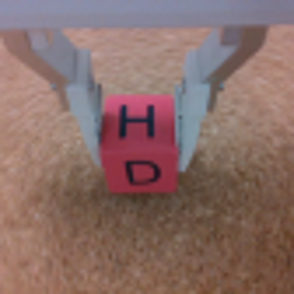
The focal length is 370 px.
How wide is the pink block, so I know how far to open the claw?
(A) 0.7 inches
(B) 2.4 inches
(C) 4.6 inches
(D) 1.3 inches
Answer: (D)
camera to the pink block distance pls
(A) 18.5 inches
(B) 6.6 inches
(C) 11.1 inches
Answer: (B)
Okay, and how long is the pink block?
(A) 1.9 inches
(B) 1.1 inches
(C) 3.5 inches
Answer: (A)
